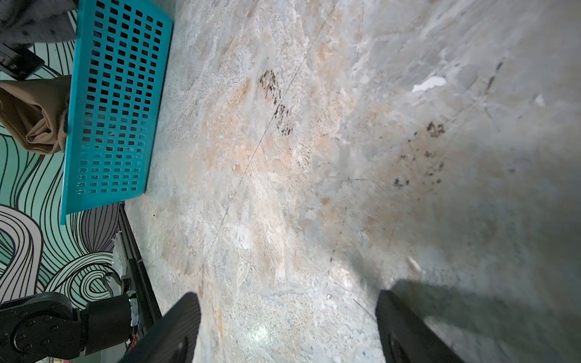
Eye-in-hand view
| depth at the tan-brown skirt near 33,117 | 28.8 cm. |
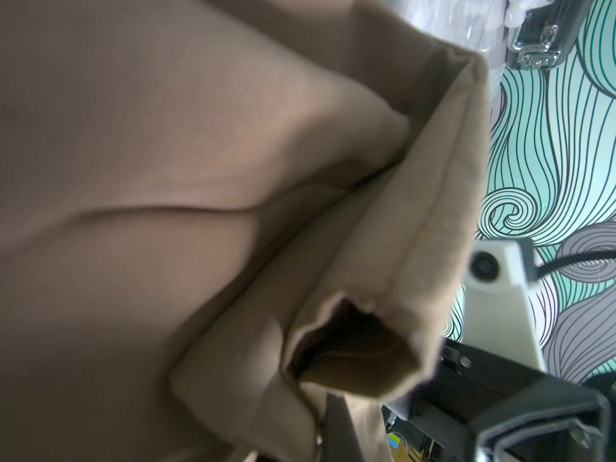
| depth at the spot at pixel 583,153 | 43.1 cm. |
